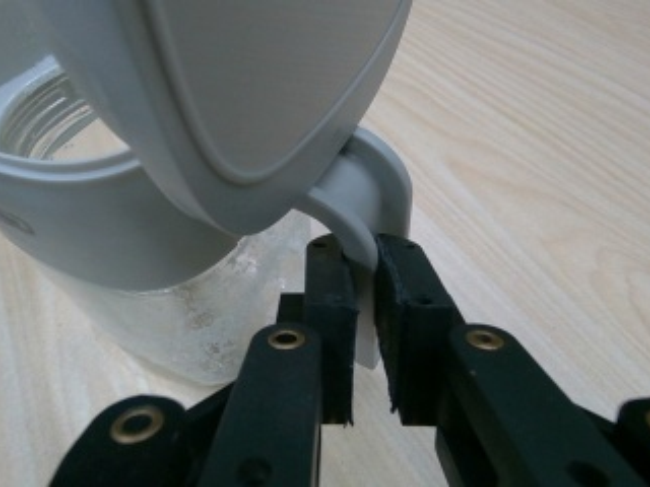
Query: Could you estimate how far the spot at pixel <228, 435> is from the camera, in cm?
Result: It's 5.2 cm away.
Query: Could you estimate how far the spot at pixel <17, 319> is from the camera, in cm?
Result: It's 16.7 cm away.
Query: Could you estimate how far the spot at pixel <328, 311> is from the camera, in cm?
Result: It's 7.6 cm away.
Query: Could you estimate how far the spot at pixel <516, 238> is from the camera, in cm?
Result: It's 18.8 cm away.
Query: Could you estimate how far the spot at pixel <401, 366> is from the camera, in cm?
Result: It's 7.8 cm away.
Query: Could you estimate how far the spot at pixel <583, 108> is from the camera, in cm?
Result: It's 23.9 cm away.
